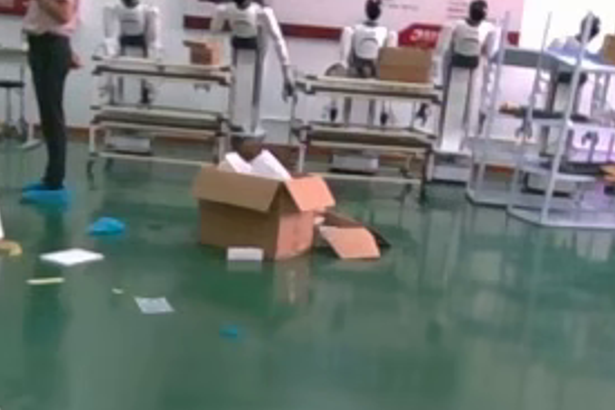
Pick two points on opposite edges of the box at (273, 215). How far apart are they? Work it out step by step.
Physical span: about 58.5 cm
Edge pixels: (200, 208), (314, 219)
Span in the image = sqrt((314 - 200)^2 + (219 - 208)^2) = 115 px
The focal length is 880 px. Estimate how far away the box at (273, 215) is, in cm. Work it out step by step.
Distance from the camera = focal length * physical span / span in the image = 880 * 58.5 / 115 = 447.7 cm
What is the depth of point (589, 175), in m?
5.33
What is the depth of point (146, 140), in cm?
616.3
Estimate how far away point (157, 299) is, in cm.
383.1
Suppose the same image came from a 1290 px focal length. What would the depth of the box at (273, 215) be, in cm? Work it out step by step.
Distance from the camera = focal length * physical span / span in the image = 1290 * 58.5 / 115 = 656.2 cm
